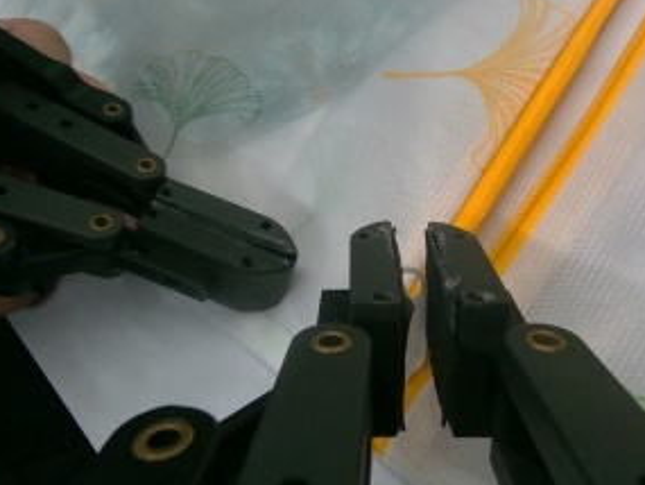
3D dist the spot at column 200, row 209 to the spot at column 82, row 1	18.2cm
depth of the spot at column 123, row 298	18.0cm
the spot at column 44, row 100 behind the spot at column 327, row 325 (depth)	7.1cm
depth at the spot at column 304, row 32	18.9cm
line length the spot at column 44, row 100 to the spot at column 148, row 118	5.0cm
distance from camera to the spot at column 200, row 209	13.2cm
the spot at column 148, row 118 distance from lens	19.0cm
